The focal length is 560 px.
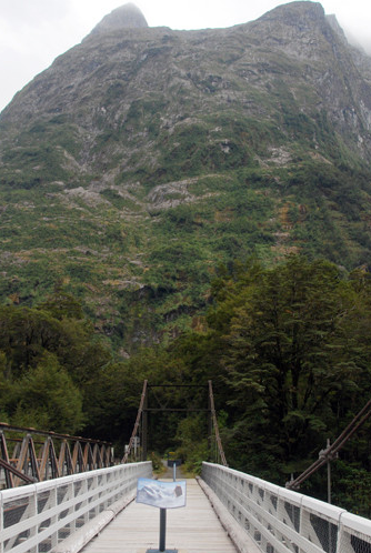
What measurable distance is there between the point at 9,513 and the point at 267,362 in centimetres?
2500

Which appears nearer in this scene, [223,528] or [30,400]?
[223,528]

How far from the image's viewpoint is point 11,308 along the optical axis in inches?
2128

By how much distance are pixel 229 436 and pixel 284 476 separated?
3.45 metres

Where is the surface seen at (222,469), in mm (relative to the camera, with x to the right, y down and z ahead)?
(858, 4448, 12772)

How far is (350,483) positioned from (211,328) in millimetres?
19135

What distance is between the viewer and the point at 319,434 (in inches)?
1113

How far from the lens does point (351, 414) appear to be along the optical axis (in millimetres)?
30206

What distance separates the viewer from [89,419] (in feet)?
176

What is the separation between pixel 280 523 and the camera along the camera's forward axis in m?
5.42

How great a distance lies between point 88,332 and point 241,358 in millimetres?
34556

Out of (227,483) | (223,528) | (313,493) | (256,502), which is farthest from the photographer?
(313,493)

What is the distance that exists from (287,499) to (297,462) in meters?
23.6

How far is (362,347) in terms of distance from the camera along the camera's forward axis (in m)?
28.8

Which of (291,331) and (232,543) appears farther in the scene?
(291,331)

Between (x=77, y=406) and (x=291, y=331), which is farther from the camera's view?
(x=77, y=406)

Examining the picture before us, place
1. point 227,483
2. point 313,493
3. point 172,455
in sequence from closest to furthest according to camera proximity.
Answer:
point 227,483 < point 313,493 < point 172,455

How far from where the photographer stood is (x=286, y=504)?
5.78m

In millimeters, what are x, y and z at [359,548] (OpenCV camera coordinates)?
(1081, 1689, 3411)

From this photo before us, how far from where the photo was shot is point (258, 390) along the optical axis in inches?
1012

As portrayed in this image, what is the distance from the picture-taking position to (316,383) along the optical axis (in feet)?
94.3

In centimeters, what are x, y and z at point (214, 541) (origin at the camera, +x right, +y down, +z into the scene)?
(46, 410, 850)

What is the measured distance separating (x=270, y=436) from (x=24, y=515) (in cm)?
2550
